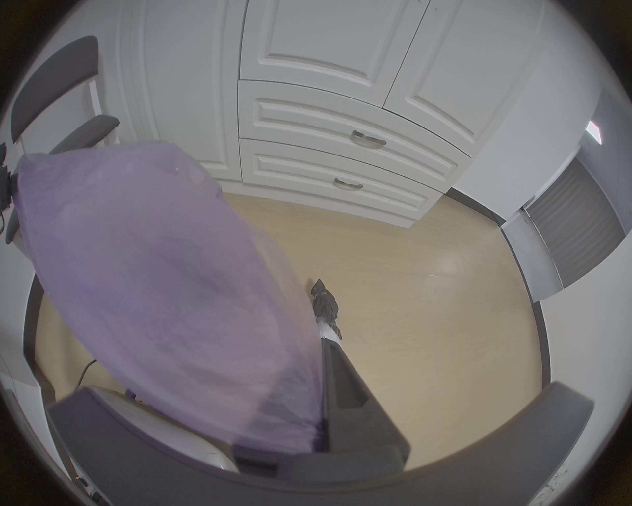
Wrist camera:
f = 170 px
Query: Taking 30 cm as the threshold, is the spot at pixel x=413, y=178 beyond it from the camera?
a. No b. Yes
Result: b
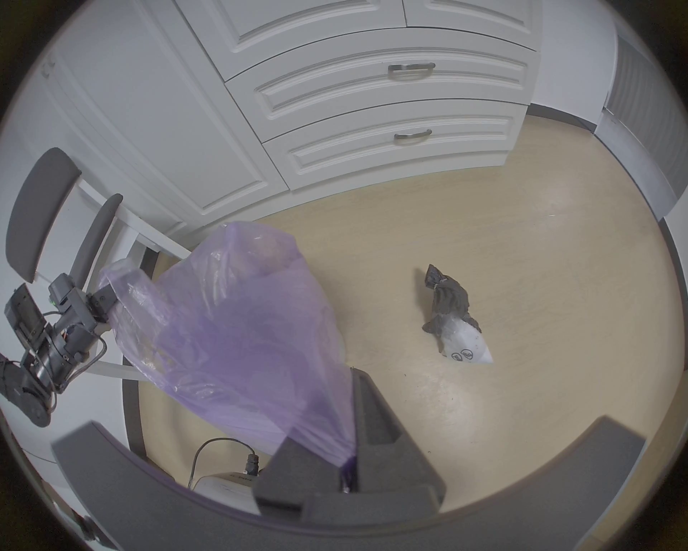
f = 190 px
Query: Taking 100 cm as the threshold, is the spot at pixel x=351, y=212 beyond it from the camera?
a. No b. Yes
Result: a
